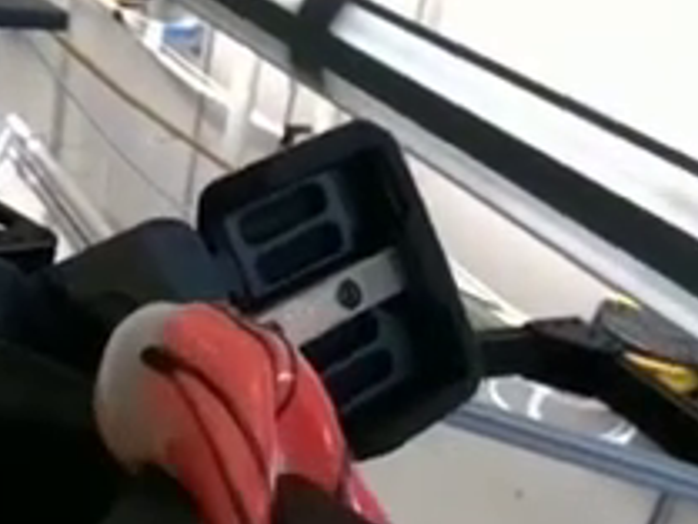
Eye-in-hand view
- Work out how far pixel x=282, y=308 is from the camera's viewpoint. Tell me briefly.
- 208 millimeters.
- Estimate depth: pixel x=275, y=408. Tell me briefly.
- It's 104 millimeters away.
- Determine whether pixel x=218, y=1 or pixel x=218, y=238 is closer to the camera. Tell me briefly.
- The closer one is pixel x=218, y=238.
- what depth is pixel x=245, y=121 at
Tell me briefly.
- Looks like 3390 millimeters.
